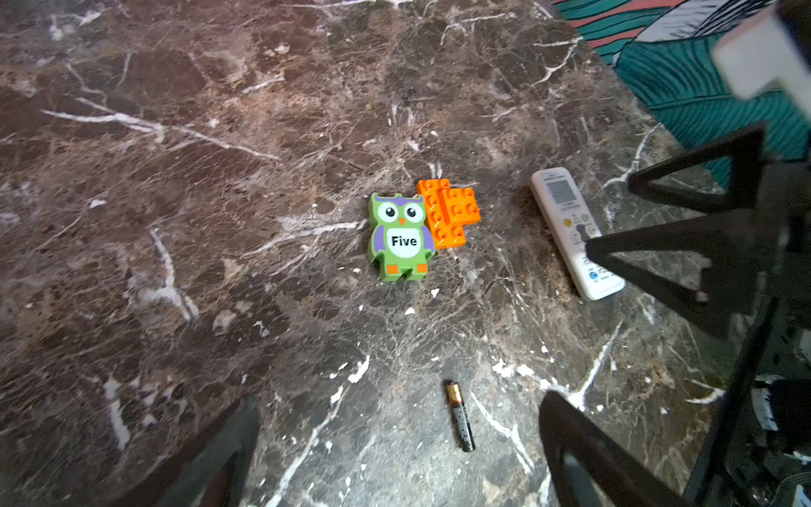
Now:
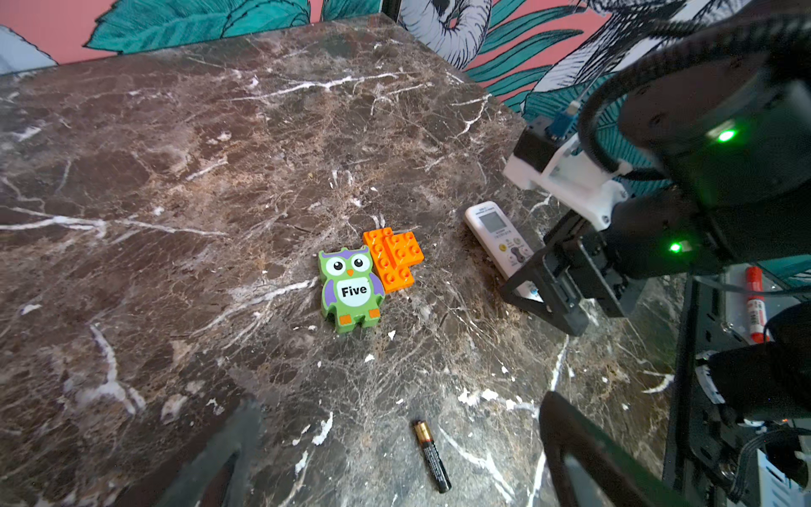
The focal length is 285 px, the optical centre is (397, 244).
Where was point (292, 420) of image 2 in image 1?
[331, 355]
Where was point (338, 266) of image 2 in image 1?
[391, 213]
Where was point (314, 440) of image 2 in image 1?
[350, 378]
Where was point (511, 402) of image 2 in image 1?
[545, 382]
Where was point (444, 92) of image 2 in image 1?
[528, 27]
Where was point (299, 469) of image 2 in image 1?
[334, 401]
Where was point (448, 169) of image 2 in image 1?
[518, 122]
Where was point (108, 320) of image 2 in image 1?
[166, 227]
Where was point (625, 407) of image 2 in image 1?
[663, 411]
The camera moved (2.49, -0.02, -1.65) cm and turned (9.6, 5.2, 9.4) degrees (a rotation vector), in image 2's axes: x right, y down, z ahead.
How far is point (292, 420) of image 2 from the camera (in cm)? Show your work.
In image 1: (331, 355)
Lens distortion: small, but non-square pixels can throw off triangulation
Depth ≈ 20.7 cm
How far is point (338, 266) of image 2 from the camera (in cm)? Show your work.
In image 1: (391, 213)
Lens distortion: small
Without the rotation = (391, 213) rotated by (-9.6, -5.2, -9.4) degrees = (364, 264)
Parallax in x = 364 - 338 = 26 px
Pixels from centre = 364 - 397 = -33 px
Depth = (focal length · move right - pixels from centre · move ahead) / parallax = (285 · 2.49 - (-33) · (-1.65)) / 26 = (709.65 - 54.45) / 26 = 655.2 / 26 = 25.2 cm
